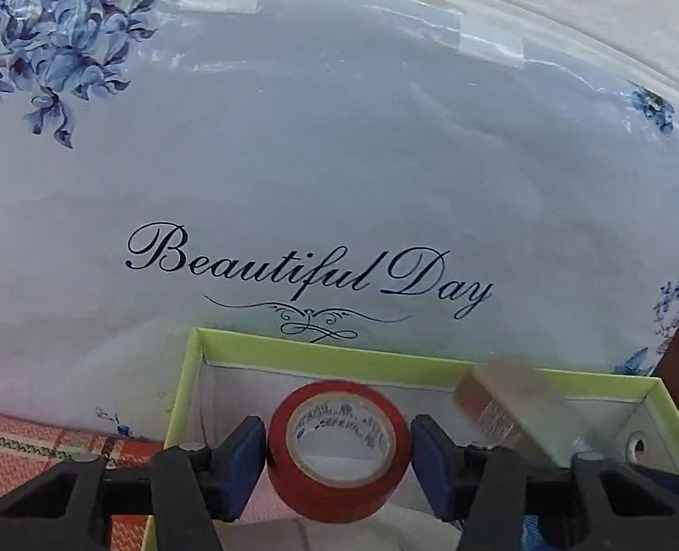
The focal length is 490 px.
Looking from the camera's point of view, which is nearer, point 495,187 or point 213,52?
point 213,52

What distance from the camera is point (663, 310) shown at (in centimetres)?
25.3

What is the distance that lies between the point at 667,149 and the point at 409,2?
0.146 metres

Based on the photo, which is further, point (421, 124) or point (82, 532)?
point (421, 124)

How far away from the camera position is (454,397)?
0.246 m

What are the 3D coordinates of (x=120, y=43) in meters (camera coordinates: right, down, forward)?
(-0.083, -0.090, 0.159)

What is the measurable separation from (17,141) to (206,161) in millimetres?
87

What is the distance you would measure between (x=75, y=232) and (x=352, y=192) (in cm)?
12.4

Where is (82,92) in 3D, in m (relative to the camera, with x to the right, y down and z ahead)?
(-0.101, -0.074, 0.166)

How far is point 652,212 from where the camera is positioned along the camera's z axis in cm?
21.7

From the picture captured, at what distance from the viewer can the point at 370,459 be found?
0.137 m

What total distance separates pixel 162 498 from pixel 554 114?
7.89 inches

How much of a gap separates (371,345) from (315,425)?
10.4 cm

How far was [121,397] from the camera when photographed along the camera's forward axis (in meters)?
0.254

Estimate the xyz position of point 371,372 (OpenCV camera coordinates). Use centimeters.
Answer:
(1.6, 4.8, 23.8)

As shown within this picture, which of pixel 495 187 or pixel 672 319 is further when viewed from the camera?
pixel 672 319

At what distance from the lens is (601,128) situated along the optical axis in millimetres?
193

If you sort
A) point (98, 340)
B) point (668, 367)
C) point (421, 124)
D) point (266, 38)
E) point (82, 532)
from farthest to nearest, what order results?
point (668, 367) > point (98, 340) > point (421, 124) > point (266, 38) > point (82, 532)

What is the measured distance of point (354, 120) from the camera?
18.5 cm

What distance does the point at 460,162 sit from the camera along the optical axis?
0.198m

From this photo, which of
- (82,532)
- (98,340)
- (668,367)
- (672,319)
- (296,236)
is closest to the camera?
(82,532)

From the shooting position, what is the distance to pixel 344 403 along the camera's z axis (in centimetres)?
14.4

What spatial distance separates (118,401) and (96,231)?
0.111 m
